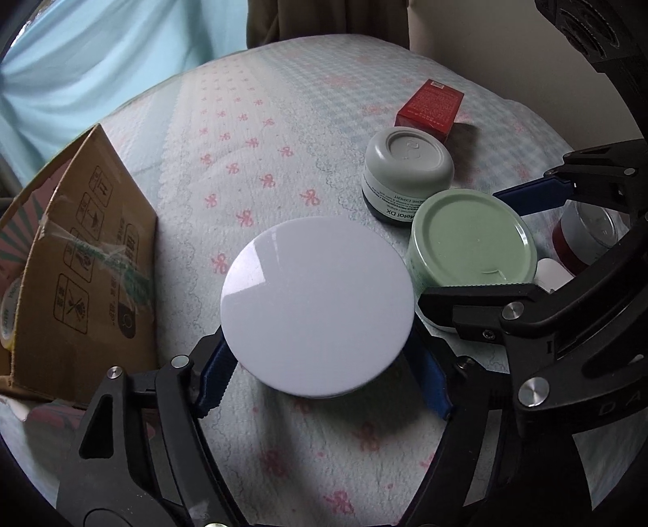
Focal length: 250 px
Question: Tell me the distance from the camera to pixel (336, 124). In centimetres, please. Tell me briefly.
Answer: Roughly 21.7 centimetres from the viewpoint.

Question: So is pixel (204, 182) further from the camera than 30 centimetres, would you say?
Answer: No

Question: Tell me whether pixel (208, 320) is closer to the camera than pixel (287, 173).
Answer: Yes

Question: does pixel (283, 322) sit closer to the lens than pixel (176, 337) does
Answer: Yes

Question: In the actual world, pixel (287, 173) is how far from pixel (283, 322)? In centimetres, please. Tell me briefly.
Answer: Straight line: 13.7 centimetres.

